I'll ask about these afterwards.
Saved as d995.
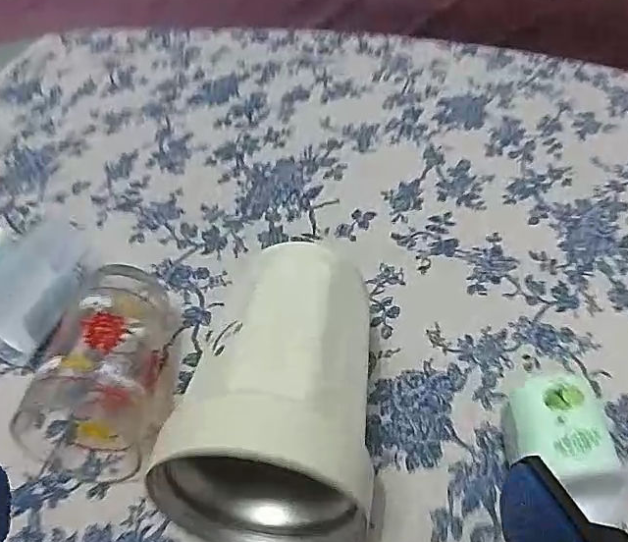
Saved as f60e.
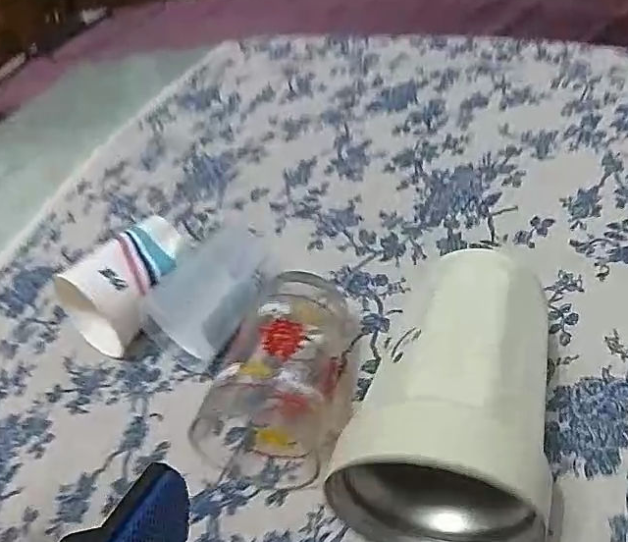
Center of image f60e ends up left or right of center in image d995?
left
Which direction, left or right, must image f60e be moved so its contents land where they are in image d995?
left
